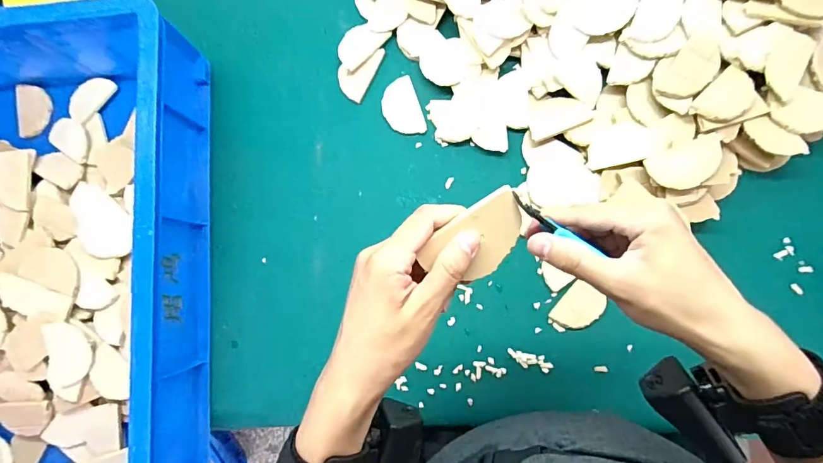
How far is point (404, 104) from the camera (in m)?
0.51
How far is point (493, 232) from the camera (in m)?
0.26
